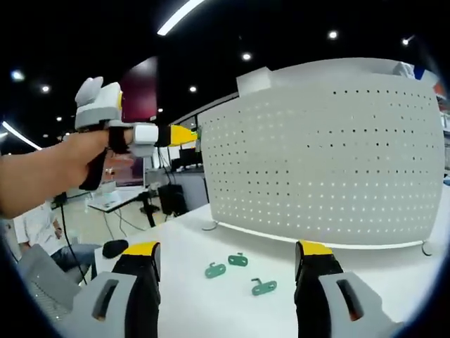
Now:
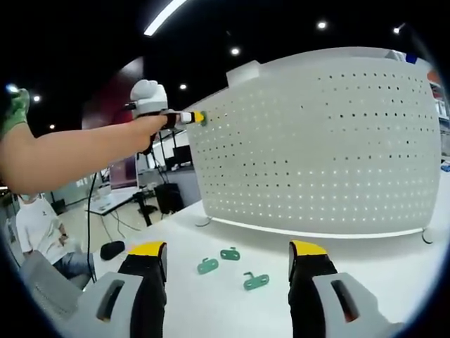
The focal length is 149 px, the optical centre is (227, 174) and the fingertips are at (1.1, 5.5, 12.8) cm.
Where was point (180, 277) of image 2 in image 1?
[188, 280]
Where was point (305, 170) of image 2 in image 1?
[313, 181]
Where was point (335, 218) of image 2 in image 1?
[341, 229]
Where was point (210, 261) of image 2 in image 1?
[217, 266]
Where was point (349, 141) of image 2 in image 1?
[355, 155]
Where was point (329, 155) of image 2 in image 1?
[335, 168]
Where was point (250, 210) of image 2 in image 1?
[258, 217]
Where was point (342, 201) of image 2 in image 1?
[347, 213]
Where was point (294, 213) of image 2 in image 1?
[302, 222]
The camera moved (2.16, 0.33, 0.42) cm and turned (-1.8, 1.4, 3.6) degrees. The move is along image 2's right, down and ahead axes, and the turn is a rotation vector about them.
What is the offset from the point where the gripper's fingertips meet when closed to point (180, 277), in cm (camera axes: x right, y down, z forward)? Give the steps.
In image 1: (188, 280)
Lens distortion: too large to triangulate
Depth ≈ 23.8 cm
Right of the camera ≈ -9.6 cm
Down from the camera ≈ 21.1 cm
Offset = (right, down, depth) - fingertips = (-9.6, 21.1, 23.8) - (1.1, 5.5, 12.8) = (-10.7, 15.6, 11.0) cm
If I closed now, would that point be between the fingertips? no
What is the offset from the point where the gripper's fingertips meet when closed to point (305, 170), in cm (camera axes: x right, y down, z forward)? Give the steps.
In image 1: (313, 181)
Lens distortion: too large to triangulate
Depth ≈ 26.6 cm
Right of the camera ≈ 15.4 cm
Down from the camera ≈ -0.8 cm
Offset = (right, down, depth) - fingertips = (15.4, -0.8, 26.6) - (1.1, 5.5, 12.8) = (14.3, -6.3, 13.8) cm
If I closed now, would that point be between the fingertips? no
